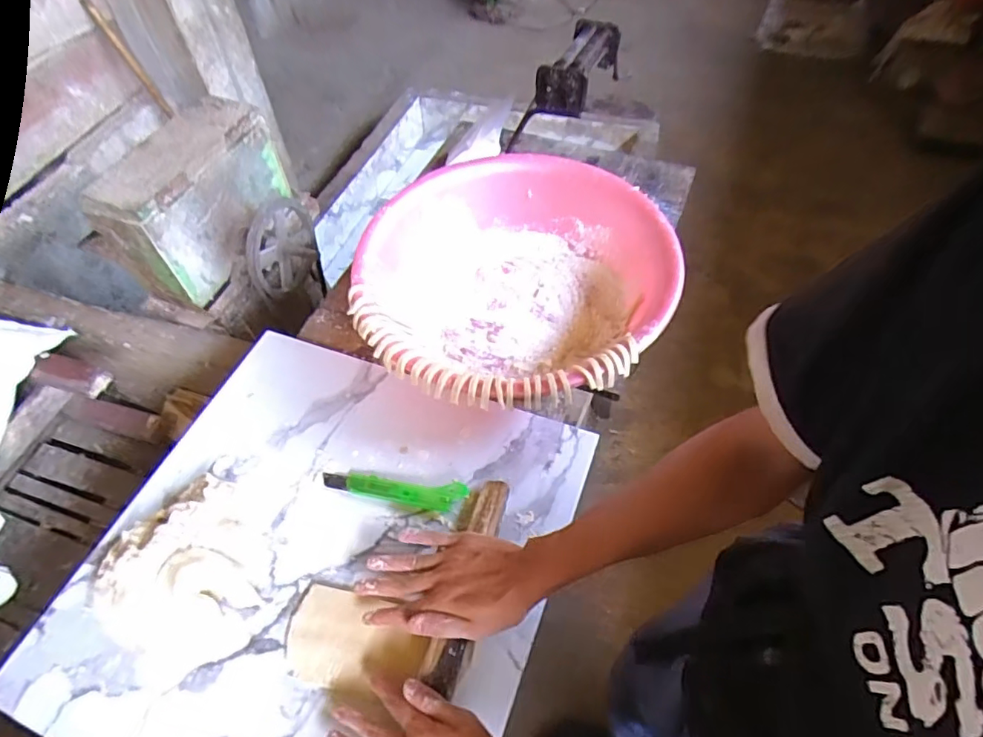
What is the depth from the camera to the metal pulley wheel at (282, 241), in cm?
110.7
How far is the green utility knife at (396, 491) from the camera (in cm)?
64.1
